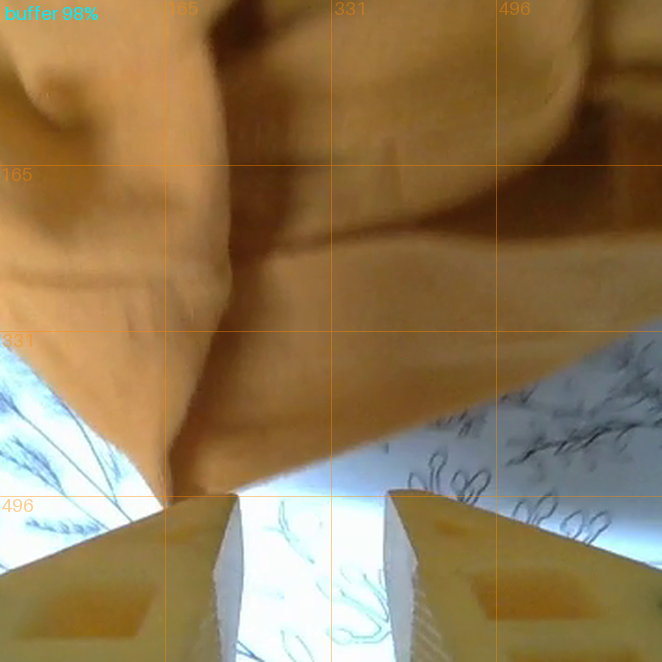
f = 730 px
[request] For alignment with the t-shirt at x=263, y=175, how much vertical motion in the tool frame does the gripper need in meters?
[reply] up 0.033 metres
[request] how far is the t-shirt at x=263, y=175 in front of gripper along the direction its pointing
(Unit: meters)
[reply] 0.042 metres
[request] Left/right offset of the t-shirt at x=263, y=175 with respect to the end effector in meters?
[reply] left 0.008 metres
